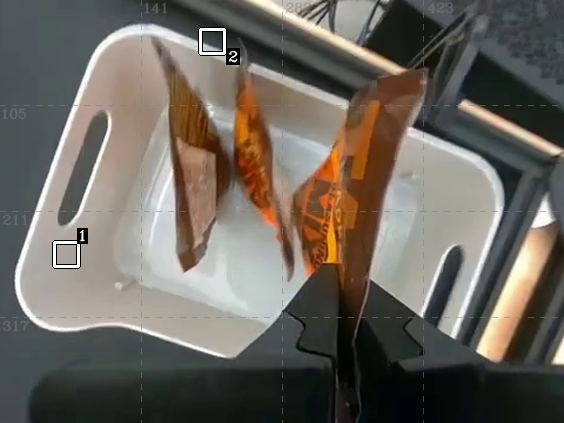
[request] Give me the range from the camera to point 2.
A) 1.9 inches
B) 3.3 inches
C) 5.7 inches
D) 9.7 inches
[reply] D) 9.7 inches
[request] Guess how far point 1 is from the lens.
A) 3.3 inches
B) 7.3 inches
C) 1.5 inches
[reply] B) 7.3 inches
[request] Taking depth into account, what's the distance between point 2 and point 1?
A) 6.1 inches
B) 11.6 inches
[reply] A) 6.1 inches
